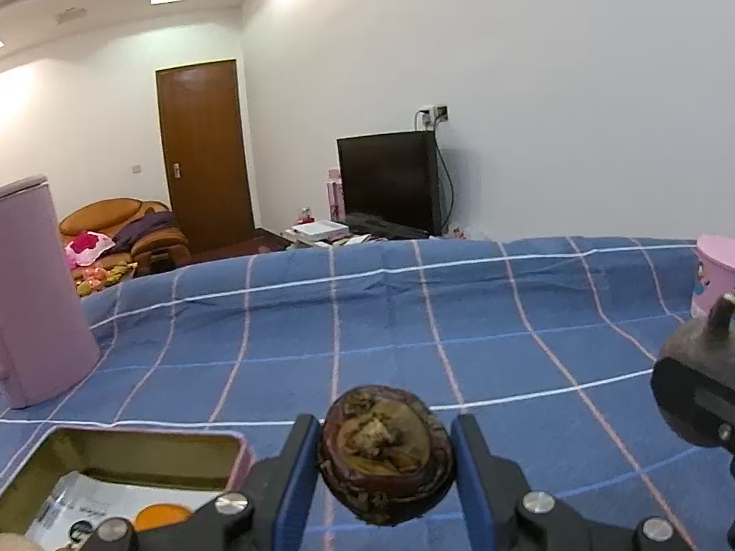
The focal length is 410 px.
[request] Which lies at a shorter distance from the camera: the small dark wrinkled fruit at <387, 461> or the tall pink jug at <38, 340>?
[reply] Going with the small dark wrinkled fruit.
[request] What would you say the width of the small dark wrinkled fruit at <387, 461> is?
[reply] Around 0.04 m across.
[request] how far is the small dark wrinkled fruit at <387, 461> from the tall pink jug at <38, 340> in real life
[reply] roughly 0.39 m
